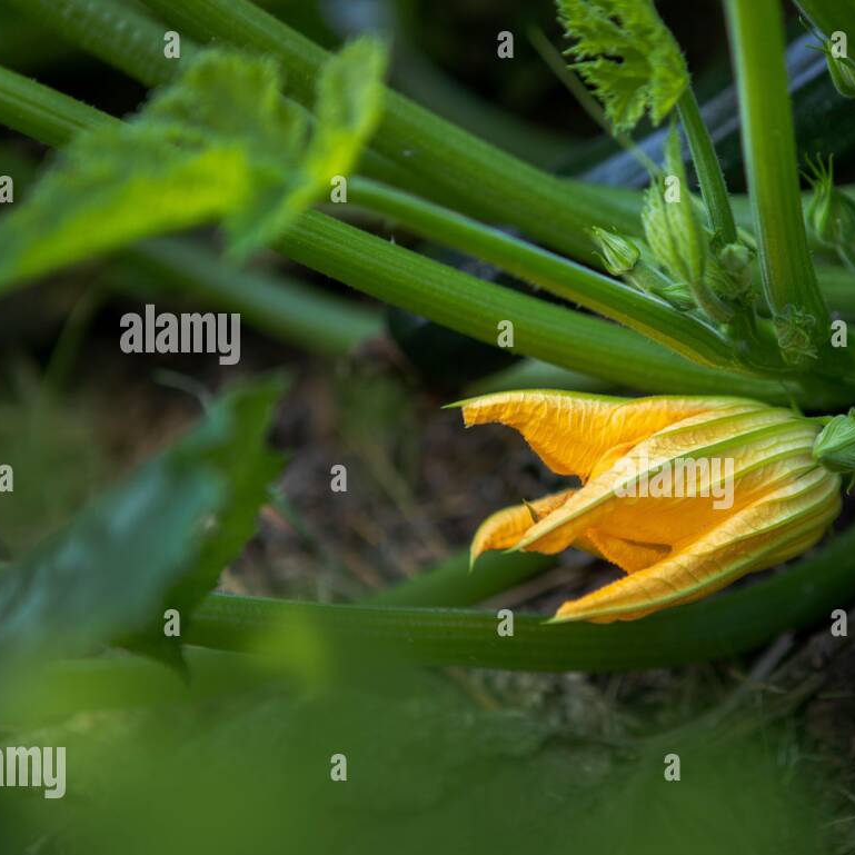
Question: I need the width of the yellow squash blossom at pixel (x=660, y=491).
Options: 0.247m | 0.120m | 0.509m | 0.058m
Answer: 0.058m

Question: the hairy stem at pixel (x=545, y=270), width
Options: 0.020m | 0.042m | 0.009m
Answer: 0.009m

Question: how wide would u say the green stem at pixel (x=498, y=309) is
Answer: 0.016m

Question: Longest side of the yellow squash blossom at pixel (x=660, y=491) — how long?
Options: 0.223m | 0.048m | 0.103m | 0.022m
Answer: 0.103m

